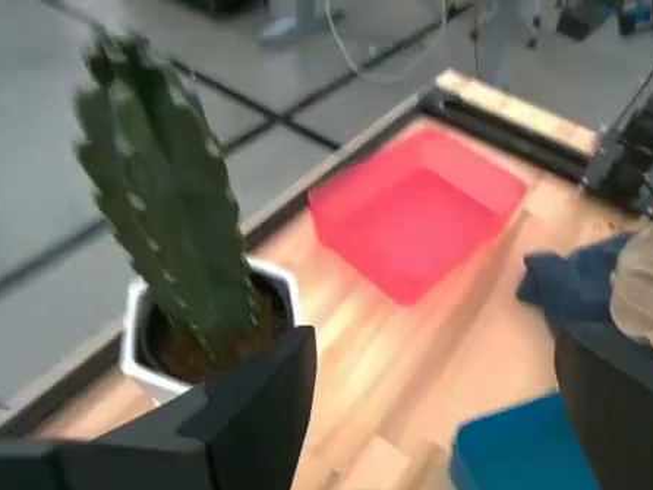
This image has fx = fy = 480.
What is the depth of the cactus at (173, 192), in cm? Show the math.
True size ≈ 6.1 cm
Opposite edges: (108, 220), (227, 171)
Size in the image = √((227 − 108)² + (220 − 171)²) = 129 px
Distance = focal length × true size ÷ size in the image = 480 × 6.1 ÷ 129 = 22.7 cm
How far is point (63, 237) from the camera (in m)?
1.68
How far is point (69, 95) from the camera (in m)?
2.21
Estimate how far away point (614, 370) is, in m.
0.08
